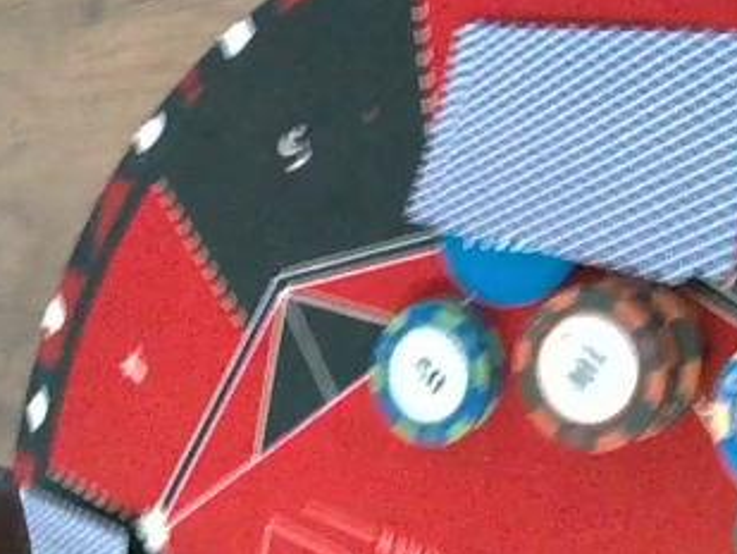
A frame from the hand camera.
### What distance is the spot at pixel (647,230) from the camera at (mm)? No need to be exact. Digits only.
238

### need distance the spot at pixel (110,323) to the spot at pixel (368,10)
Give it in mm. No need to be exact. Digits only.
169

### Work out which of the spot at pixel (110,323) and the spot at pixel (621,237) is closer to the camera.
spot at pixel (621,237)

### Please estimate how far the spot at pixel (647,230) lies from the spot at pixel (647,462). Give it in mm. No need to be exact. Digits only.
59

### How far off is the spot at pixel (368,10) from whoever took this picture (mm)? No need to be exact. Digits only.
304

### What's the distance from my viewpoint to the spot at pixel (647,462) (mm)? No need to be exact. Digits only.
244

